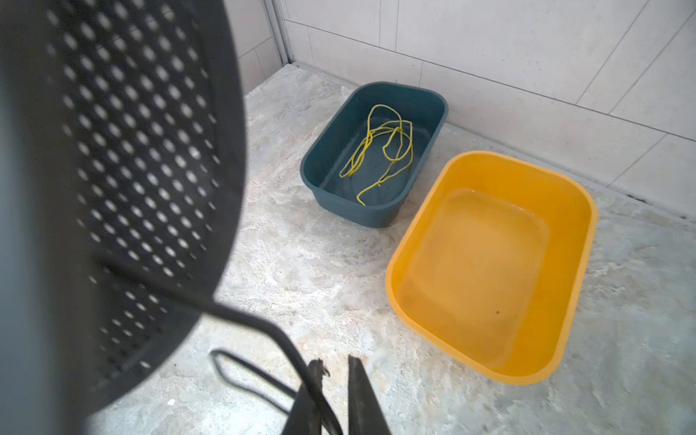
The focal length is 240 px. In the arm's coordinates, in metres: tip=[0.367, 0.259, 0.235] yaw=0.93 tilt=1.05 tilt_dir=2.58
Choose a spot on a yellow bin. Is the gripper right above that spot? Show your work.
Yellow bin: at (489, 261)
Going straight down, the gripper lands at: (360, 395)
Offset right in the picture ≈ 0.178 m
Offset up in the picture ≈ 0.135 m
Picture right, in the arm's axes = (cos(yaw), sin(yaw)) = (cos(0.93), sin(0.93)) = (0.598, 0.802)
Picture up, in the arm's axes = (-sin(yaw), cos(yaw)) = (-0.802, 0.598)
Move = offset right × picture right + offset up × picture up = 0.178 × (0.598, 0.802) + 0.135 × (-0.802, 0.598) = (-0.002, 0.223) m
Goal = tip + move = (0.367, 0.259) + (-0.002, 0.223) = (0.365, 0.482) m
Distance to move = √((-0.002)² + 0.223²) = 0.223 m
Lined up (within 0.02 m)? 0.223 ≥ 0.02, so no
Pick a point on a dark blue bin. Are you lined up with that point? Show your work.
Dark blue bin: at (421, 106)
Going straight down, the gripper lands at: (360, 395)
Offset right in the picture ≈ 0.134 m
Offset up in the picture ≈ 0.388 m
Picture right, in the arm's axes = (cos(yaw), sin(yaw)) = (cos(0.93), sin(0.93)) = (0.598, 0.802)
Picture up, in the arm's axes = (-sin(yaw), cos(yaw)) = (-0.802, 0.598)
Move = offset right × picture right + offset up × picture up = 0.134 × (0.598, 0.802) + 0.388 × (-0.802, 0.598) = (-0.231, 0.339) m
Goal = tip + move = (0.367, 0.259) + (-0.231, 0.339) = (0.136, 0.598) m
Distance to move = √((-0.231)² + 0.339²) = 0.410 m
Lined up (within 0.02 m)? 0.410 ≥ 0.02, so no
